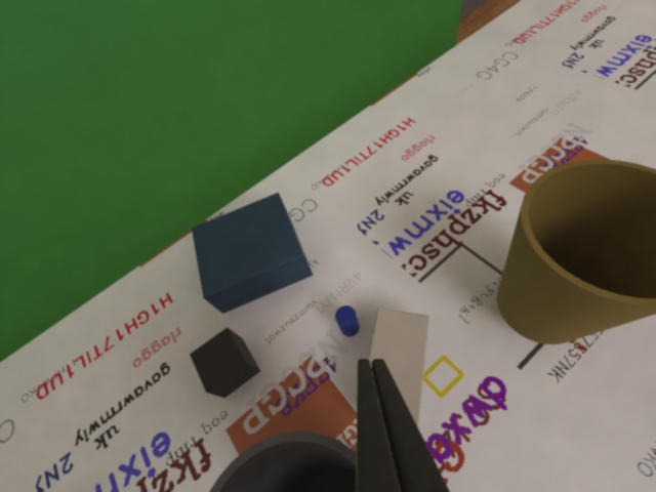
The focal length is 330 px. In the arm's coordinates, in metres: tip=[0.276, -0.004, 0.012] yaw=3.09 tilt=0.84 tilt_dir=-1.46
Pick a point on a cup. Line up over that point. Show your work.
Cup: pixel (590, 244)
Going straight down, the gripper lands at: (378, 396)
Offset right in the picture ~ 0.128 m
Offset up in the picture ~ 0.076 m
Picture right, in the arm's axes = (cos(yaw), sin(yaw)) = (cos(3.09), sin(3.09)) = (-0.999, 0.052)
Picture up, in the arm's axes = (-sin(yaw), cos(yaw)) = (-0.052, -0.999)
Move = offset right * picture right + offset up * picture up = 0.128 * (-0.999, 0.052) + 0.076 * (-0.052, -0.999) = (-0.132, -0.069) m
Target = tip + move = (0.276, -0.004) + (-0.132, -0.069) = (0.144, -0.073) m
Length of the move = sqrt((-0.132)**2 + (-0.069)**2) = 0.149 m
Already lined up (within 0.02 m)? 0.149 >= 0.02, so no
